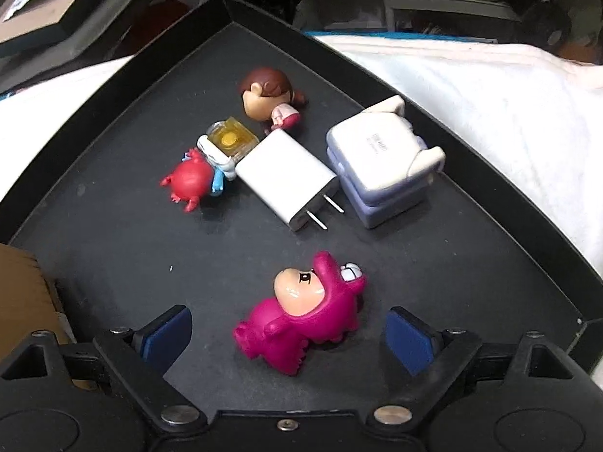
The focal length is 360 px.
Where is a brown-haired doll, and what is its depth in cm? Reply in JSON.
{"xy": [270, 98], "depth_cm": 19.7}
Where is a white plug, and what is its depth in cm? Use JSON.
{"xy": [287, 175], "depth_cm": 18.6}
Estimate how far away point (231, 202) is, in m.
0.21
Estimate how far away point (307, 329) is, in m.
0.15
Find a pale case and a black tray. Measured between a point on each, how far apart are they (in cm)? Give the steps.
Pale case: at (379, 161), depth ≈ 15.1 cm
Black tray: at (496, 272), depth ≈ 15.9 cm
Offset in the image plane ≈ 8.3 cm
Depth offset = 15.9 - 15.1 = 0.8 cm
Straight-line distance = sqrt(offset in the image plane^2 + depth offset^2) = sqrt(8.3^2 + 0.8^2) = 8.3 cm
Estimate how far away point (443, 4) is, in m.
0.47
